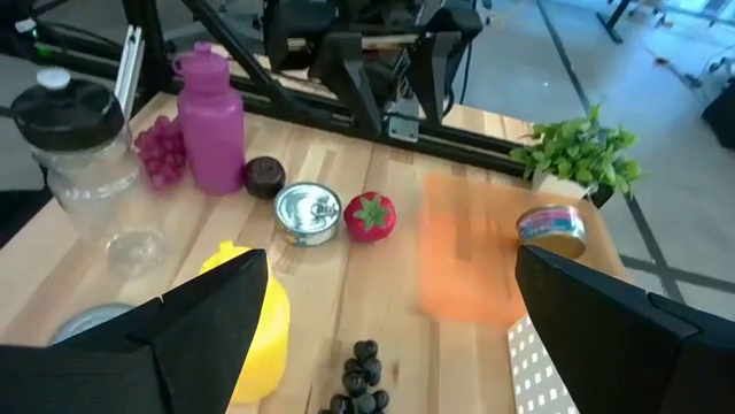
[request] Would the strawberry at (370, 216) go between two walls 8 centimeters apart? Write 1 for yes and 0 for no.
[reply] 1
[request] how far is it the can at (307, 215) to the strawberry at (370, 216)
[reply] roughly 8.0 centimeters
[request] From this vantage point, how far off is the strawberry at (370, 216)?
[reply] roughly 45.8 centimeters
